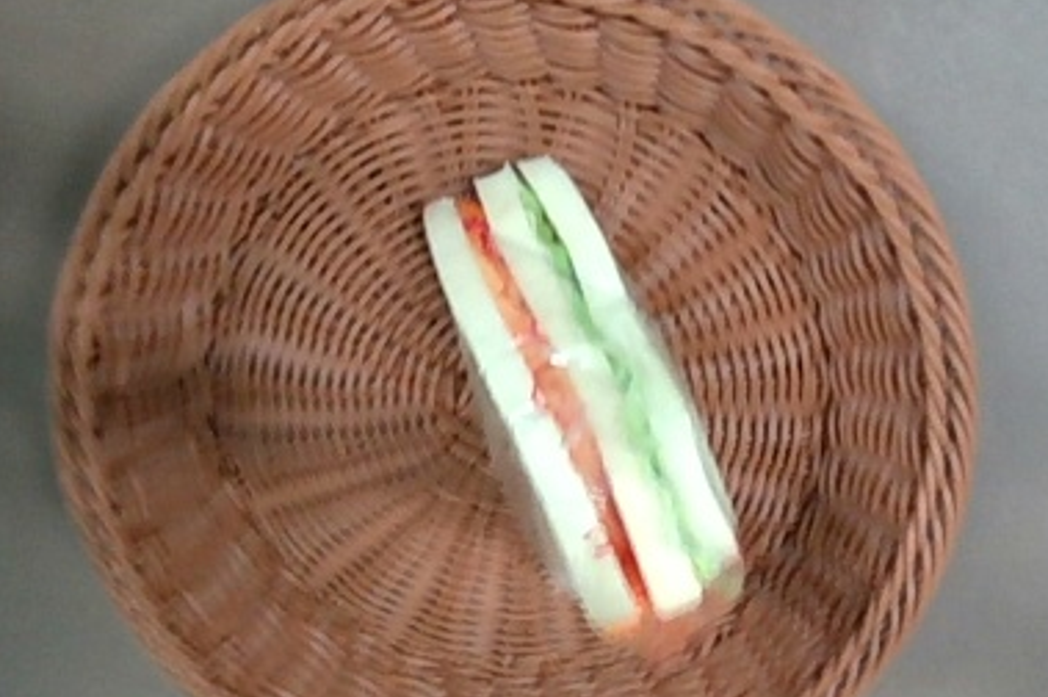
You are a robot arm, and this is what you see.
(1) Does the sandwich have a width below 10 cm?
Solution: yes
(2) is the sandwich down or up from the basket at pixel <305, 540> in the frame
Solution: up
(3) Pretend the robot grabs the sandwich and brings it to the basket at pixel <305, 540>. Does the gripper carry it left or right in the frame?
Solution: left
